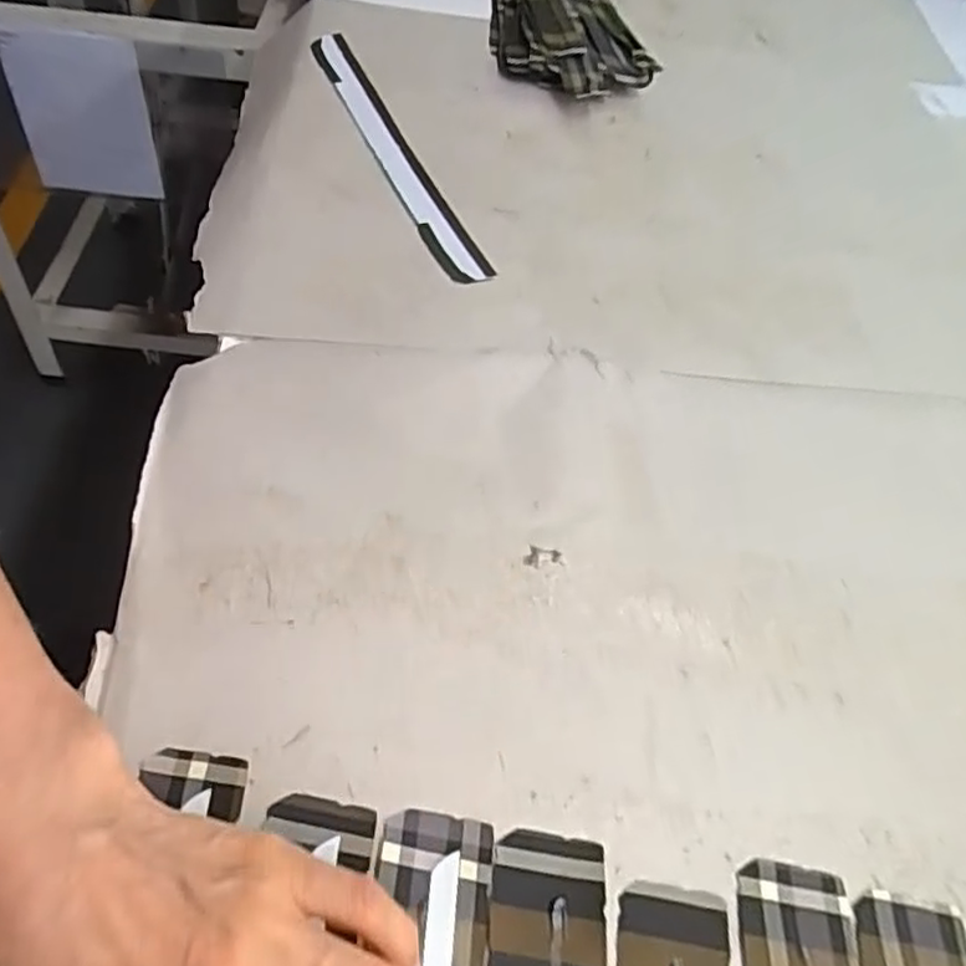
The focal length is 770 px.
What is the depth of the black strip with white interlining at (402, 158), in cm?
52.1
